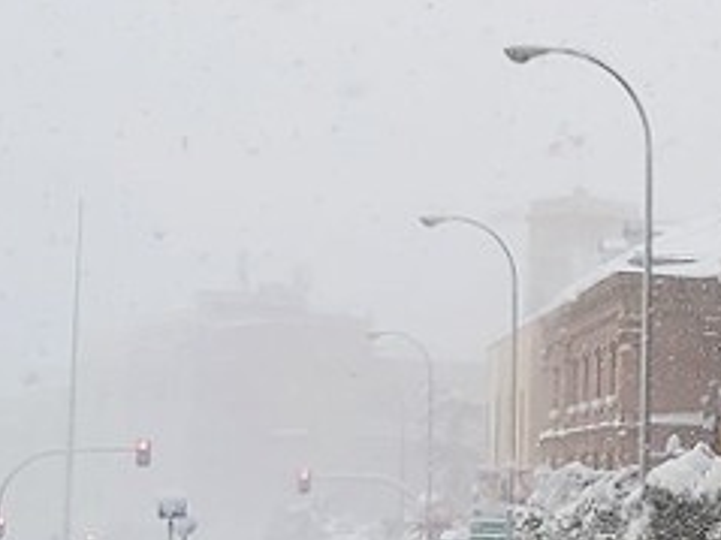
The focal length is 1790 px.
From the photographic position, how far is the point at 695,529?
92.5 feet

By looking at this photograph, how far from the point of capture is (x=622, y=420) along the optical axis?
58.1 metres

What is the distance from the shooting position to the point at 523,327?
7920 cm

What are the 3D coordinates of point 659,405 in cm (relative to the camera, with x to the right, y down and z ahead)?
(989, 448, 5868)

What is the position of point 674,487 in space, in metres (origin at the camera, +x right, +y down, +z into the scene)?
(4.91, 3.40, 27.69)

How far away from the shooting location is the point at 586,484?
39.1 meters

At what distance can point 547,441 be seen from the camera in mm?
69654

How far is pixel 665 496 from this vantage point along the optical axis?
91.7ft

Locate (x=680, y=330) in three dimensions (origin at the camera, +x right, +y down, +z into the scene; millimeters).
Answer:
(10701, 2005, 59410)

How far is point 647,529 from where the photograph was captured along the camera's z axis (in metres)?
28.2

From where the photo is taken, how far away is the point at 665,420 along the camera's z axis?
58.4 metres

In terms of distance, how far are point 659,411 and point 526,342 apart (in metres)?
18.8

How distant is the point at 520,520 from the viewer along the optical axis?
40.7 metres
